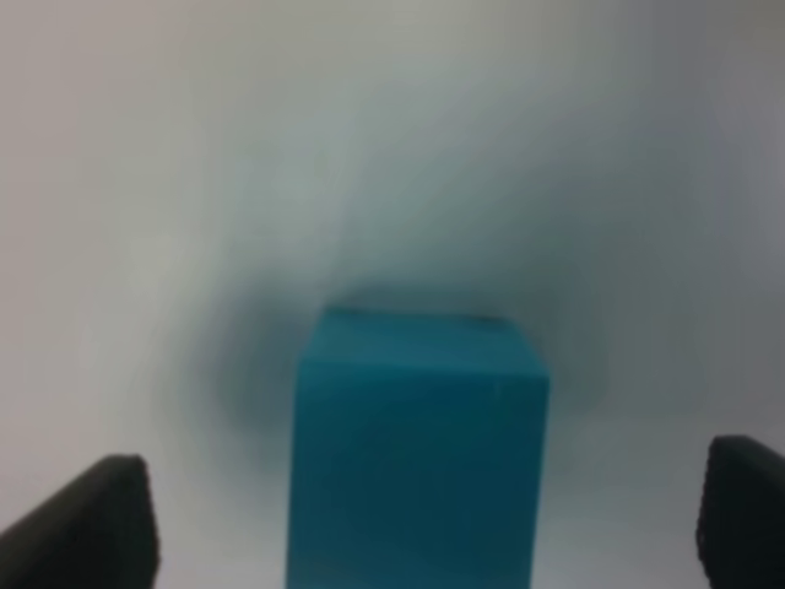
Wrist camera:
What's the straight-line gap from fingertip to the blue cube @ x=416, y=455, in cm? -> Approximately 0.7 centimeters.
